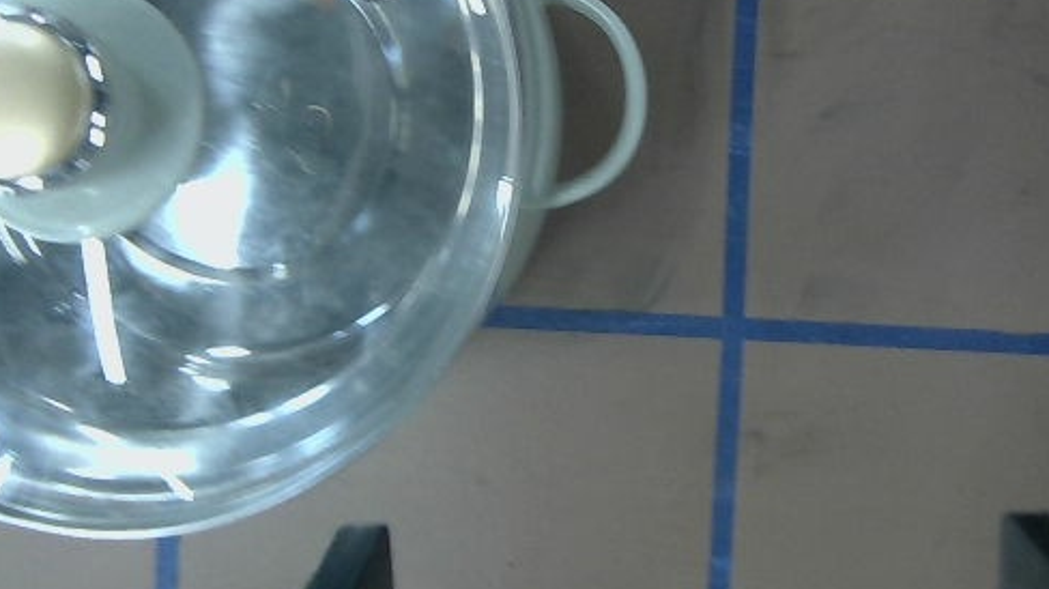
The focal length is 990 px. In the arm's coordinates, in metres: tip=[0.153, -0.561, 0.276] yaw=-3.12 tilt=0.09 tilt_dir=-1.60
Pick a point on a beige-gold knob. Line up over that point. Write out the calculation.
Beige-gold knob: at (13, 87)
Where the gripper would land: (641, 309)
Gap right in the image: about -0.156 m
Gap up in the image: about 0.083 m
Image right, in the arm's axes = (cos(yaw), sin(yaw)) = (cos(-3.12), sin(-3.12)) = (-1.000, -0.022)
Image up, in the arm's axes = (-sin(yaw), cos(yaw)) = (0.022, -1.000)
Move = gap right * image right + gap up * image up = -0.156 * (-1.000, -0.022) + 0.083 * (0.022, -1.000) = (0.158, -0.080) m
Target = tip + move = (0.153, -0.561) + (0.158, -0.080) = (0.311, -0.641) m
Length of the move = sqrt(0.158^2 + (-0.080)^2) = 0.177 m
Lined up to begin with (within 0.02 m)? 0.177 >= 0.02, so no
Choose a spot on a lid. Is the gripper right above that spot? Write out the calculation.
Lid: at (181, 312)
Where the gripper would land: (641, 309)
Gap right in the image: about -0.154 m
Gap up in the image: about 0.016 m
Image right, in the arm's axes = (cos(yaw), sin(yaw)) = (cos(-3.12), sin(-3.12)) = (-1.000, -0.022)
Image up, in the arm's axes = (-sin(yaw), cos(yaw)) = (0.022, -1.000)
Move = gap right * image right + gap up * image up = -0.154 * (-1.000, -0.022) + 0.016 * (0.022, -1.000) = (0.154, -0.013) m
Target = tip + move = (0.153, -0.561) + (0.154, -0.013) = (0.307, -0.574) m
Length of the move = sqrt(0.154^2 + (-0.013)^2) = 0.155 m
Lined up (within 0.02 m)? 0.155 >= 0.02, so no
